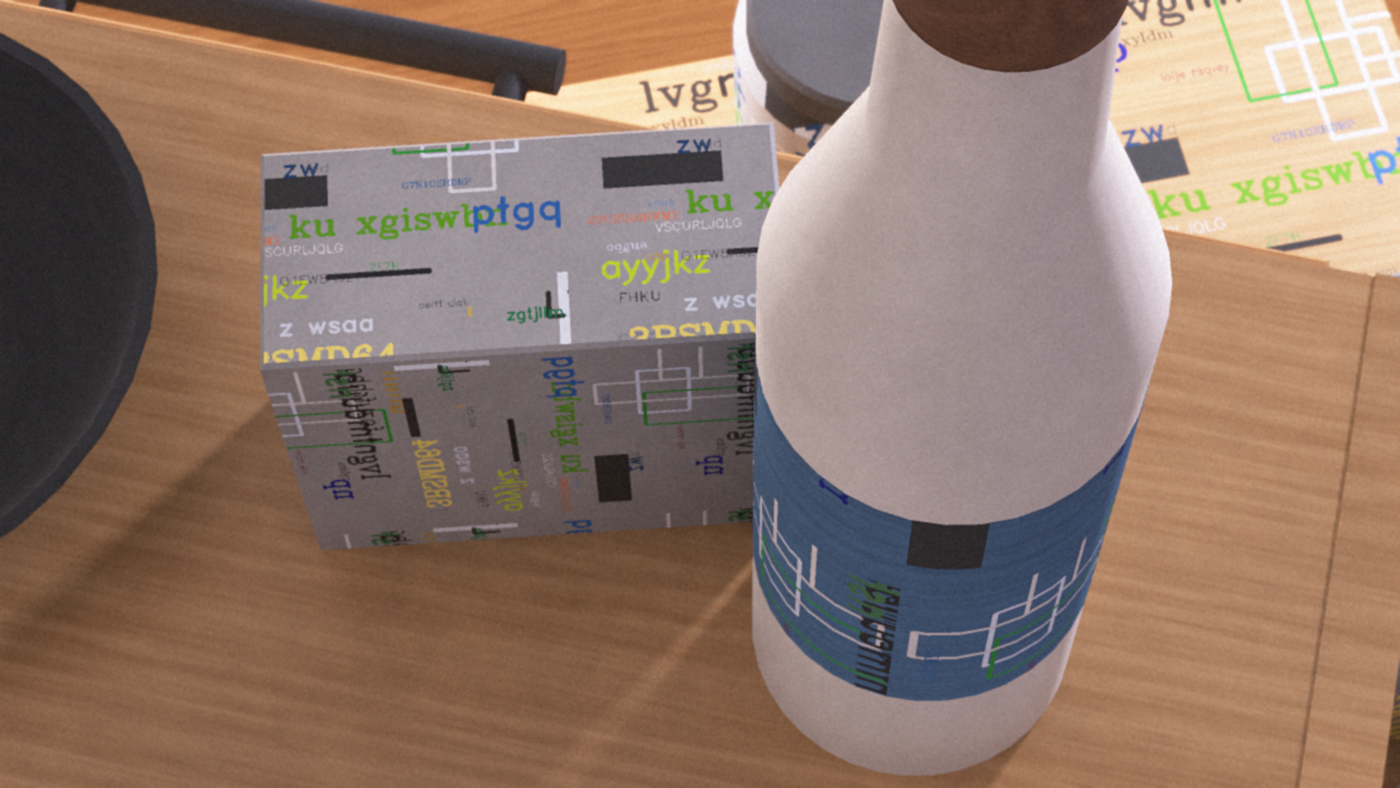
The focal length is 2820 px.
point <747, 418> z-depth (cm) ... 50
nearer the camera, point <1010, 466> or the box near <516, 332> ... point <1010, 466>
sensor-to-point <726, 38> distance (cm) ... 212
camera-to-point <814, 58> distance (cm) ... 87
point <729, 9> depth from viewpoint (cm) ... 213
